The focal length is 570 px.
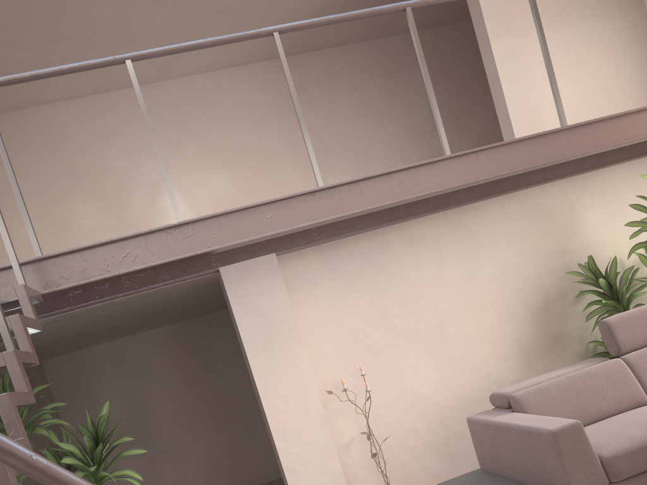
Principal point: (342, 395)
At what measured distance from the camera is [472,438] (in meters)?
3.77

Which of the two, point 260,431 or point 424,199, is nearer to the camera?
point 424,199

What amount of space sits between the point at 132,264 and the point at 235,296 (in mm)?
796

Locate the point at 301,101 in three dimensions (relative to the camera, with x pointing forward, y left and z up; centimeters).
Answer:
(595, 43, 305)

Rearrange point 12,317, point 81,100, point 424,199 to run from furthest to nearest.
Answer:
point 81,100
point 424,199
point 12,317

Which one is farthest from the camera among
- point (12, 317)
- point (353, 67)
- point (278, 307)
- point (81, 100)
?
point (353, 67)

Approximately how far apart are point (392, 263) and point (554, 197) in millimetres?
1475

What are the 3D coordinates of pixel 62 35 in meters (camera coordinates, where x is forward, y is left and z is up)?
(4.53, 2.22, 2.85)

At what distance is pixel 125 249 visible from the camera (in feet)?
10.7

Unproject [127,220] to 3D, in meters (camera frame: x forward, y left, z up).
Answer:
(5.62, 2.11, 1.72)

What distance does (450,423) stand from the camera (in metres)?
4.47

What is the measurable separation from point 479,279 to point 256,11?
309 cm

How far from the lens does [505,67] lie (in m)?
4.58

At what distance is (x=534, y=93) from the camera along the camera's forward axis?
464 cm

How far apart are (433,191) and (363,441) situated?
6.02ft

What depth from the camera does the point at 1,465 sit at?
6.37ft

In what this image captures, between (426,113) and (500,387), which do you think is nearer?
(500,387)

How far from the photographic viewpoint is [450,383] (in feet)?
14.6

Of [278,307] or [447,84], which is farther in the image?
[447,84]

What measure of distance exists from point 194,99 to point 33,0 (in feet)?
5.90

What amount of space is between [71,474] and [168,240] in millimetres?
2385

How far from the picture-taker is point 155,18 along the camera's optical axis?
4.68 m

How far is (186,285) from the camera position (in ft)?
13.6
